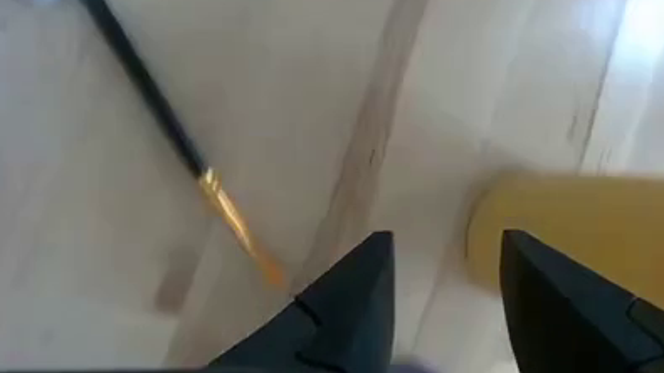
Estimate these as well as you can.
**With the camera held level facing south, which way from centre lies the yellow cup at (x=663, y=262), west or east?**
West.

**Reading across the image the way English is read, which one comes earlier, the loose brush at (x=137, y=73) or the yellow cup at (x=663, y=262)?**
The loose brush.

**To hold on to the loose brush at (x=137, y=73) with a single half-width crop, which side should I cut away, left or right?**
Right.

